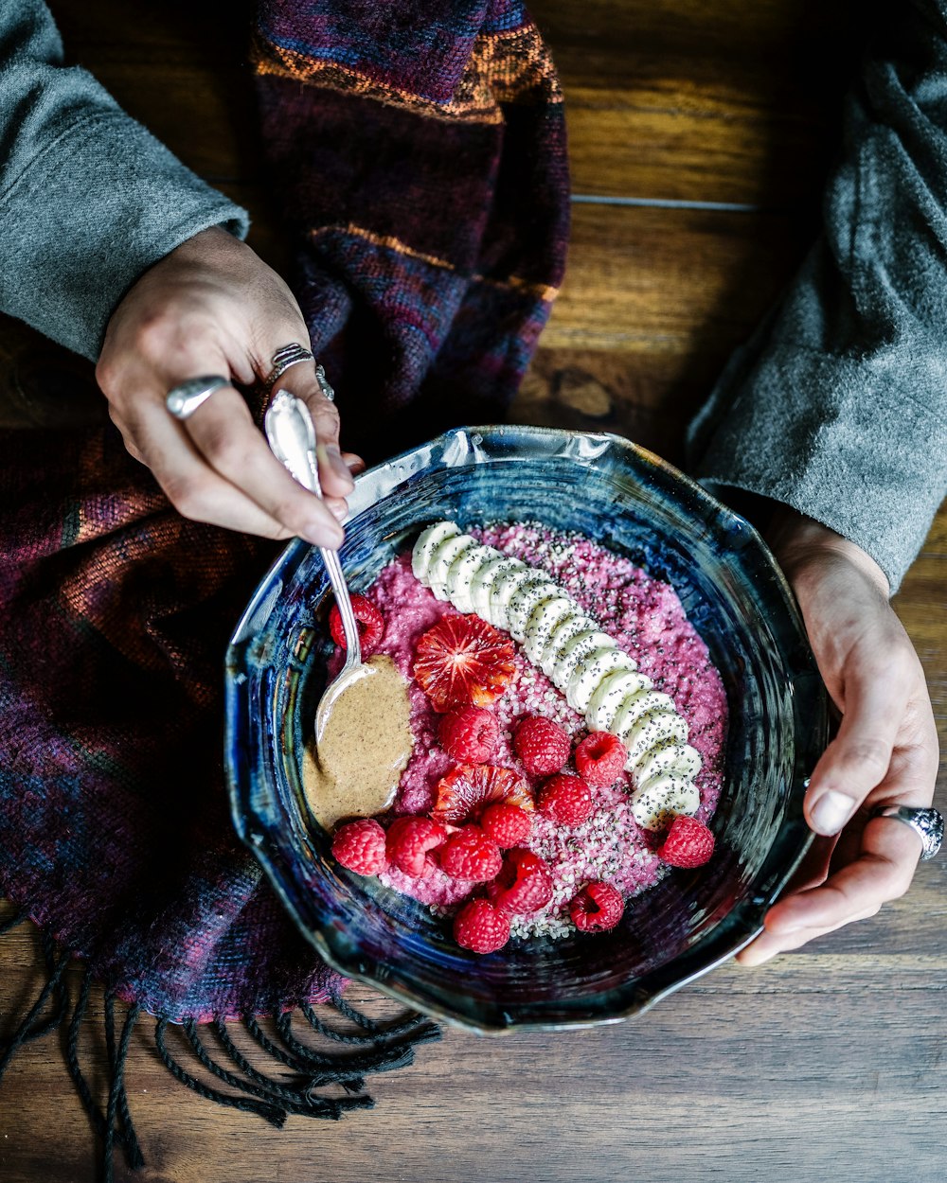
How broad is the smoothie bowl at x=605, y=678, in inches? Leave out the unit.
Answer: 9
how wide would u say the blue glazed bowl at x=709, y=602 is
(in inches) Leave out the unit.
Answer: 9
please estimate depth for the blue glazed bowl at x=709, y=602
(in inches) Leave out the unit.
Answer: 19
